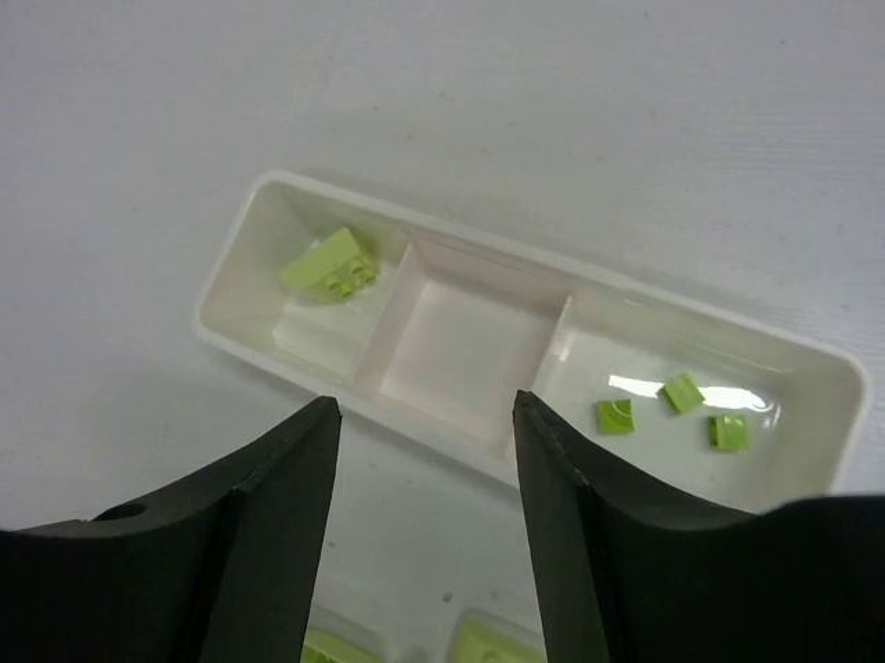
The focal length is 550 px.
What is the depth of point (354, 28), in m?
0.375
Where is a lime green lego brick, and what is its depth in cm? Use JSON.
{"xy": [613, 413], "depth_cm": 26.7}
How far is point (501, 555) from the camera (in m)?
0.277
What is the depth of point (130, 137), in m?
0.409
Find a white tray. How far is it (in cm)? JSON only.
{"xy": [472, 318], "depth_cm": 30.3}
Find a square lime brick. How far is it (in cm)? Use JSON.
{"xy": [729, 434], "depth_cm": 24.8}
